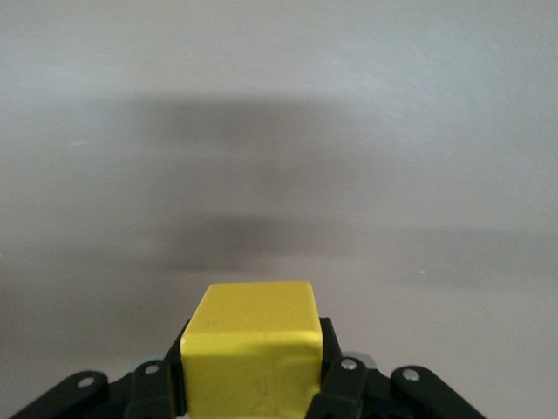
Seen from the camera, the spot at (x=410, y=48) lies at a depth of 24.2 centimeters.
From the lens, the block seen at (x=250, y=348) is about 11.8 centimeters away.
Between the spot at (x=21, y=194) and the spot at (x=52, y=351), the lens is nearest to the spot at (x=21, y=194).
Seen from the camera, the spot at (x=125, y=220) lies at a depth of 30.4 centimeters.
